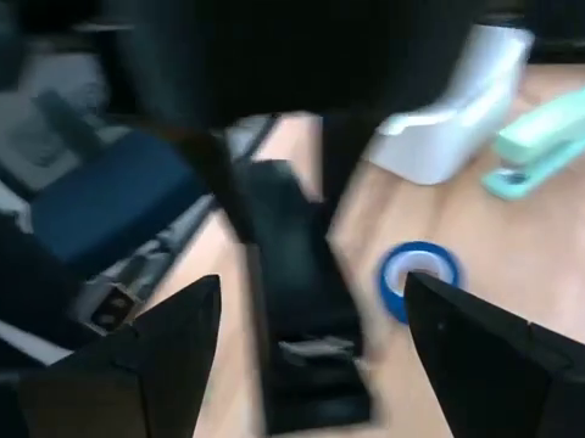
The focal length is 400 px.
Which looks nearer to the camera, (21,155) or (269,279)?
(269,279)

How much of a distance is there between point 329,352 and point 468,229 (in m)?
0.268

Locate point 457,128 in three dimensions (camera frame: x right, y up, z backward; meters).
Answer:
(0.138, 0.076, -0.338)

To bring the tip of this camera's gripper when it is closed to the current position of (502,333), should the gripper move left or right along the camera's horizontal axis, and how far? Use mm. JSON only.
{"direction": "right", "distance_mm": 32}

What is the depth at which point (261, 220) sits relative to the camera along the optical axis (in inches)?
5.73

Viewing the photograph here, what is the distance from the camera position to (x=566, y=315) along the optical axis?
0.880ft

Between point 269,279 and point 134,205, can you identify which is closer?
point 269,279

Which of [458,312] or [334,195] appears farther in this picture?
[334,195]

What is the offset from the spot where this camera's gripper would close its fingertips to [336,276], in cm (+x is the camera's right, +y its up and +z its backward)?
(0.7, 0.3, -0.5)

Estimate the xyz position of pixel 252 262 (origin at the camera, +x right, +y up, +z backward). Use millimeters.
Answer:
(-13, -14, -128)

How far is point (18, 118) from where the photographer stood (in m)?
1.067

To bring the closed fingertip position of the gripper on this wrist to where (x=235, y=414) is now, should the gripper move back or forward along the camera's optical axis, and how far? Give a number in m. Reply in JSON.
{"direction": "forward", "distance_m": 0.183}

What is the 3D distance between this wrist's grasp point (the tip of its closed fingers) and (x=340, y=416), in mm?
33

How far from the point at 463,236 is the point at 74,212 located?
104.2cm

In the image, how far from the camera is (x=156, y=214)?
1000 mm

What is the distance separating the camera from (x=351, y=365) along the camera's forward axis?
101mm

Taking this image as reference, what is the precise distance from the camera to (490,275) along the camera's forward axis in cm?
30.1

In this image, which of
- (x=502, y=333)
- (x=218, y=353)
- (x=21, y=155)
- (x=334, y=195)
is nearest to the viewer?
(x=502, y=333)

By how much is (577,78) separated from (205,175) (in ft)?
1.403

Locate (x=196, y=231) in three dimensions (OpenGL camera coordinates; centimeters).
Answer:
(-10.5, -1.4, -42.9)

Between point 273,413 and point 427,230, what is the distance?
10.76 inches

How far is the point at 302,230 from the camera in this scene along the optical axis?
138mm

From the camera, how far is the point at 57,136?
3.798 ft

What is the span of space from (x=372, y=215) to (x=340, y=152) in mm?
248

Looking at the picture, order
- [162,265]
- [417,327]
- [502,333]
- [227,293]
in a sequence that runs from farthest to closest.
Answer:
[162,265]
[227,293]
[417,327]
[502,333]

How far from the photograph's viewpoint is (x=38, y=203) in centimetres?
113.7

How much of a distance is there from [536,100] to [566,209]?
0.452ft
